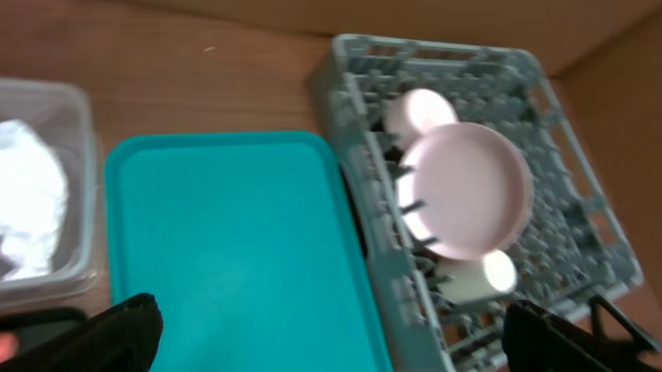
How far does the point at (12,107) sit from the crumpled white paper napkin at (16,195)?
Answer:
approx. 0.086 metres
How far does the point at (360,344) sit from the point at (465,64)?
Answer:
approx. 0.548 metres
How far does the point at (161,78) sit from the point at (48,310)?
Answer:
approx. 0.311 metres
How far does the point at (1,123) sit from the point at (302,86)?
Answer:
approx. 0.385 metres
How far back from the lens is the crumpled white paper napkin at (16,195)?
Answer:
approx. 0.353 metres
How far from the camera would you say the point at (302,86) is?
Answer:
approx. 0.600 metres
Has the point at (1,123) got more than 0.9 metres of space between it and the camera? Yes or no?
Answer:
no
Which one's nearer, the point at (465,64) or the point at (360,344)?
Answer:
the point at (360,344)
